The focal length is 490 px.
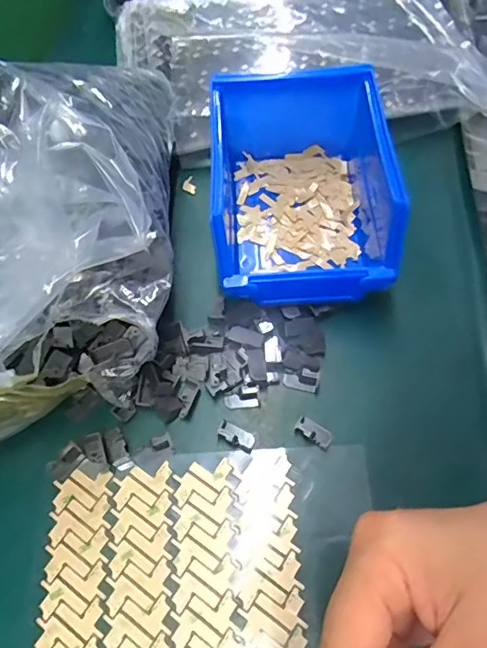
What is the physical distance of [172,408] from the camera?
0.28m

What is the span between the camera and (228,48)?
41.2 centimetres

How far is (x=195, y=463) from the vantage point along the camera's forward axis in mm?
279

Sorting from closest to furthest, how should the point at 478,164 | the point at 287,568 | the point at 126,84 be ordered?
1. the point at 287,568
2. the point at 126,84
3. the point at 478,164

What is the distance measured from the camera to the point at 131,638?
24.2cm

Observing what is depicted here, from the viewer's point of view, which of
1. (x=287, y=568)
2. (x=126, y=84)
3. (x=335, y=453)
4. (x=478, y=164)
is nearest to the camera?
(x=287, y=568)

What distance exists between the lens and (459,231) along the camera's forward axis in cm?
33.4

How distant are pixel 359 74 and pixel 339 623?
0.987 ft

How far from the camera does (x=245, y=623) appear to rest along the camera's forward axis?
24.3 centimetres

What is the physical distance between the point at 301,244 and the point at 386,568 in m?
0.22

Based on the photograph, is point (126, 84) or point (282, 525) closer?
point (282, 525)

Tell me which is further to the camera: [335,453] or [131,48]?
[131,48]

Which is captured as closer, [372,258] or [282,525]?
[282,525]

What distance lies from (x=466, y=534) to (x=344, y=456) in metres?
0.11

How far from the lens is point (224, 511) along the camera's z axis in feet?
0.87

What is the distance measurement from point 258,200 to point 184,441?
179 mm

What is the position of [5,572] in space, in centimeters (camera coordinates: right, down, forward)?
(-12.8, 13.4, 26.3)

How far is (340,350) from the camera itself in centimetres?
30.4

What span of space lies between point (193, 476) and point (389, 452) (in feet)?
0.37

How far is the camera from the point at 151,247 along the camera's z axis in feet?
0.85

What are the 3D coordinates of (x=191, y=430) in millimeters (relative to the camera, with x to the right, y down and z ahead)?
(-30, 63, 288)

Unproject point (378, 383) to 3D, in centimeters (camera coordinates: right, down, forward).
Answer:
(8.1, 3.6, 29.5)

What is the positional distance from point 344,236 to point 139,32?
0.27 metres
